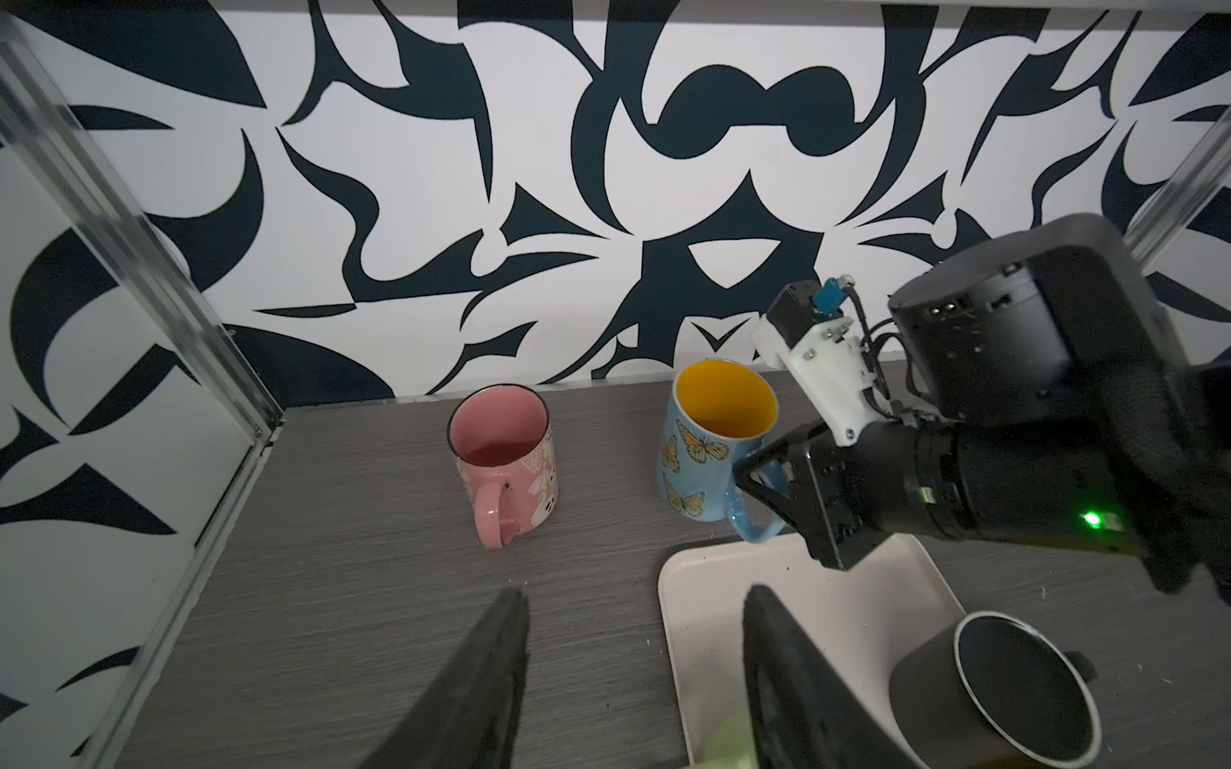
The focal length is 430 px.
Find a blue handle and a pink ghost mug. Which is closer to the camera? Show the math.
Blue handle: pixel (750, 530), depth ≈ 33.8 cm
Pink ghost mug: pixel (497, 423), depth ≈ 41.6 cm
Depths: 33.8 < 41.6
Closer: blue handle
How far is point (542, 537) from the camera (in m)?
0.428
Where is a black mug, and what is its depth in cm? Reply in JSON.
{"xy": [989, 695], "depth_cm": 27.0}
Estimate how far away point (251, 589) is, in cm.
38.4
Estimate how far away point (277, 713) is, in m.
0.325
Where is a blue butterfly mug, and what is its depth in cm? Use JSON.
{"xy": [724, 404], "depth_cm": 38.6}
